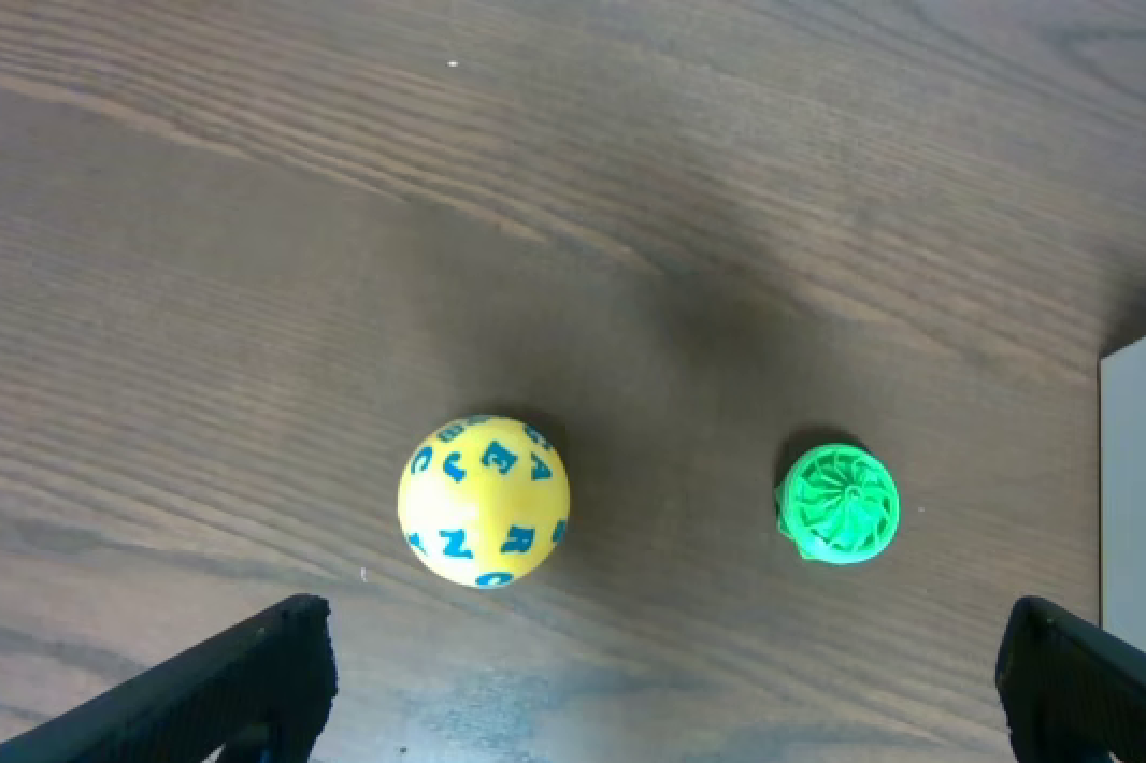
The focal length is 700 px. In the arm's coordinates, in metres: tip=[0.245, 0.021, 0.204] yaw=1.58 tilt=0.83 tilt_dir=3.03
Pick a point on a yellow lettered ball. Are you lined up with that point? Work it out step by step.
Yellow lettered ball: pixel (482, 486)
Going straight down, the gripper lands at: (588, 646)
Gap right in the image ≈ -0.043 m
Gap up in the image ≈ 0.052 m
Image right, in the arm's axes = (cos(yaw), sin(yaw)) = (cos(1.58), sin(1.58)) = (-0.009, 1.000)
Image up, in the arm's axes = (-sin(yaw), cos(yaw)) = (-1.000, -0.009)
Move = gap right × image right + gap up × image up = -0.043 × (-0.009, 1.000) + 0.052 × (-1.000, -0.009) = (-0.052, -0.043) m
Target = tip + move = (0.245, 0.021) + (-0.052, -0.043) = (0.193, -0.022) m
Length of the move = √((-0.052)² + (-0.043)²) = 0.067 m
Lined up (within 0.02 m)? 0.067 ≥ 0.02, so no
